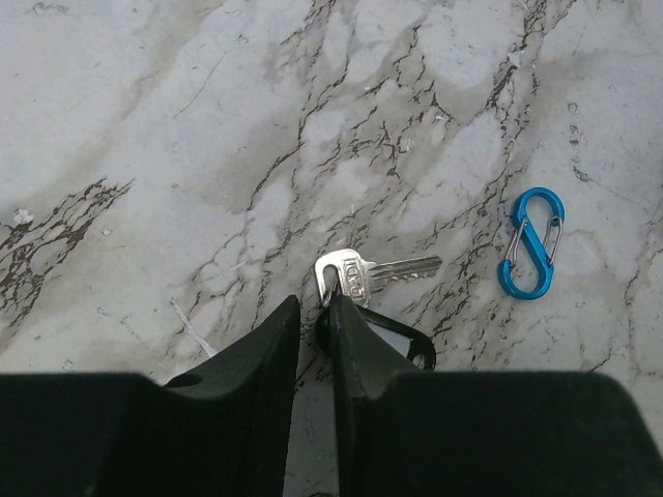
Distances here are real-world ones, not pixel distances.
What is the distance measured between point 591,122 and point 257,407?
214 mm

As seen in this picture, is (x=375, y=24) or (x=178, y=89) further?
(x=375, y=24)

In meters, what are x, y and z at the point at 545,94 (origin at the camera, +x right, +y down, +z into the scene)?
(0.103, -0.078, 0.198)

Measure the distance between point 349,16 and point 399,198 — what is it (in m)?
0.09

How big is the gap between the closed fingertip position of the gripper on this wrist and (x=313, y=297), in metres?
0.009

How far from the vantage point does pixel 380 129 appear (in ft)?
0.58

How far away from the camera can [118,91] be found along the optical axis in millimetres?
162

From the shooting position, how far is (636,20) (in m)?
0.22

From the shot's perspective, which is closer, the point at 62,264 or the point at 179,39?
the point at 62,264

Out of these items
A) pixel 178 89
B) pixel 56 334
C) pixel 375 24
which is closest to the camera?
pixel 56 334

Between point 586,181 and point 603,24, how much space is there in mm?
94

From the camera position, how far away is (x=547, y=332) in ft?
0.56

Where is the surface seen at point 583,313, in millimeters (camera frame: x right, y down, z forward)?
(109, 26, 176)

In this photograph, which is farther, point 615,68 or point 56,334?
point 615,68

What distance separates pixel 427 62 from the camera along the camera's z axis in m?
0.19

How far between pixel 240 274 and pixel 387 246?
60mm

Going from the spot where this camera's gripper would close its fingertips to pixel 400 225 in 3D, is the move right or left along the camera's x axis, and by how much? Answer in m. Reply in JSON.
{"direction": "right", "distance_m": 0.034}

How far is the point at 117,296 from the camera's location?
145 mm

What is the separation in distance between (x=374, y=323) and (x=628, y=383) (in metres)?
0.12

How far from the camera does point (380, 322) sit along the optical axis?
0.519 ft

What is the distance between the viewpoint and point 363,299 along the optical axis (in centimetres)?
16.0

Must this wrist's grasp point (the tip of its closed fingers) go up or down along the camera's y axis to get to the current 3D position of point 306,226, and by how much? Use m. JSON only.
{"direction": "up", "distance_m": 0.030}

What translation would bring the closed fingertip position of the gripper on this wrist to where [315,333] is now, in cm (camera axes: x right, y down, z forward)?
(0.0, 1.2, 0.5)

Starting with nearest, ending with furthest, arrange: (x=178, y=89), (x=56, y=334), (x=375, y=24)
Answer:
(x=56, y=334) → (x=178, y=89) → (x=375, y=24)

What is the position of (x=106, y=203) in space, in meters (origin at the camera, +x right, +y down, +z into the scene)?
(-0.086, -0.019, 0.152)

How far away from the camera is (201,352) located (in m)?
0.15

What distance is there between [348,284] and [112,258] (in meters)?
0.09
